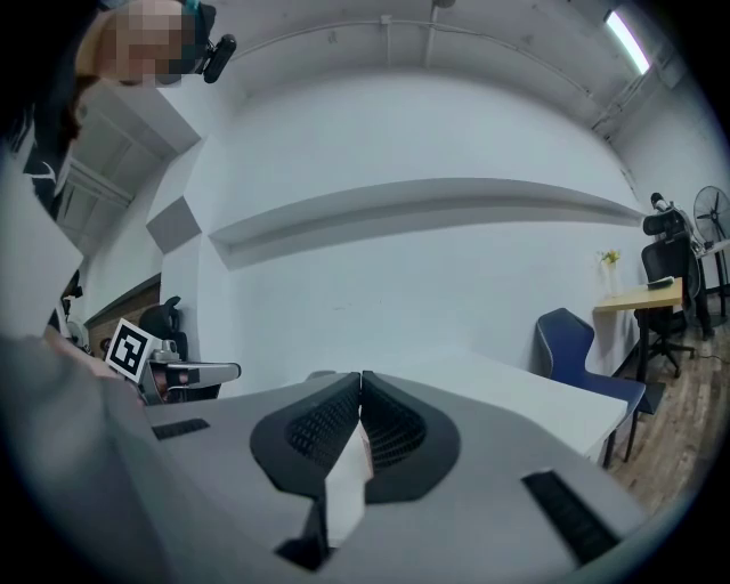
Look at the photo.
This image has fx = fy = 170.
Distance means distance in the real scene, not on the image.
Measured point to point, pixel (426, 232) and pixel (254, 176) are 35 in apart.
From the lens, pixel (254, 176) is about 27 in away.
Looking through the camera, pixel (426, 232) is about 30 in away.
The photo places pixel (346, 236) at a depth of 31 in.
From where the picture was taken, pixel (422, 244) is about 30 in away.
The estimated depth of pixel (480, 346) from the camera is 26 in.
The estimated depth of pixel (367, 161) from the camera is 26 in.
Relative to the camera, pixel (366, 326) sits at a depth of 28 in.
